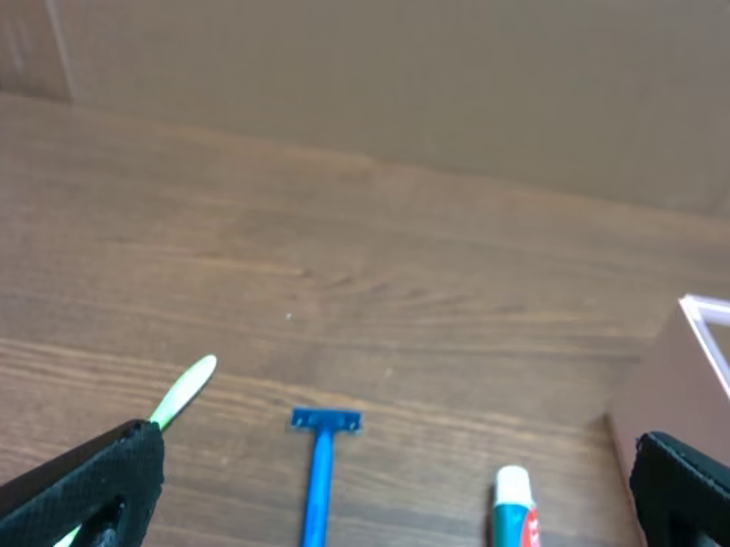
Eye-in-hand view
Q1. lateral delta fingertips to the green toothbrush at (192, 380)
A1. 12.3 cm to the left

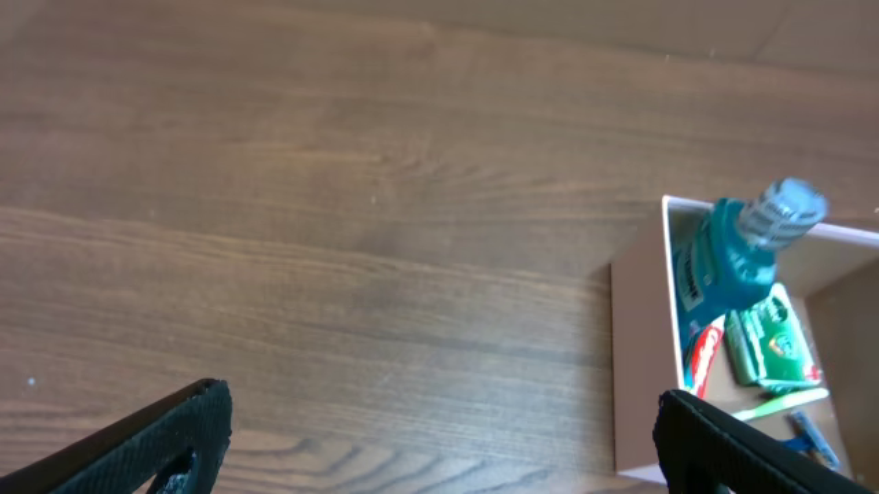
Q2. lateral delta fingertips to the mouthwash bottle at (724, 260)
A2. 17.9 cm to the right

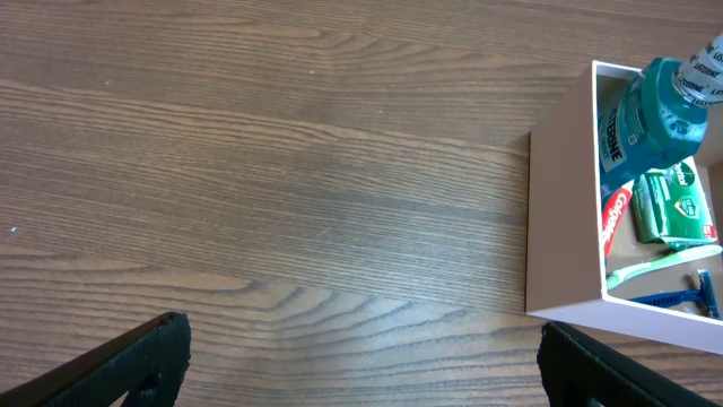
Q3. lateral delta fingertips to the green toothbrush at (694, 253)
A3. 30.6 cm to the right

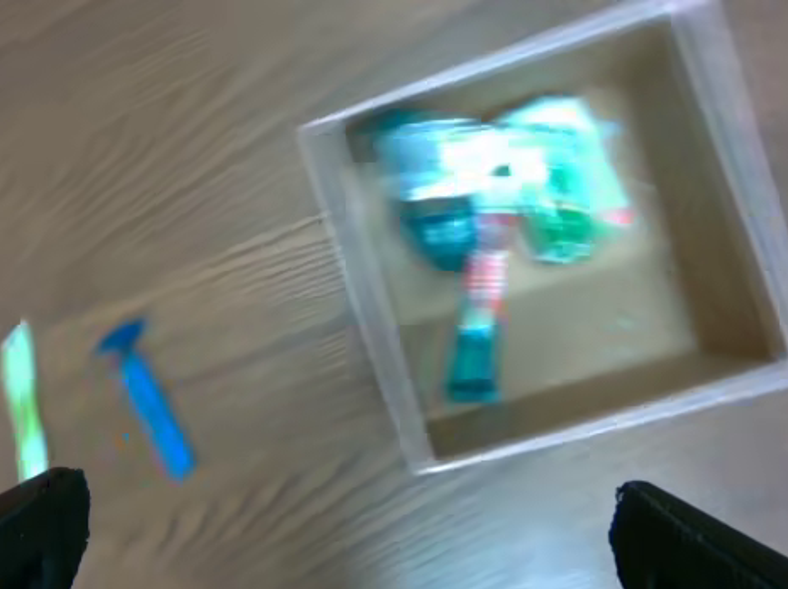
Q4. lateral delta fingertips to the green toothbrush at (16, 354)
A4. 24.8 cm to the left

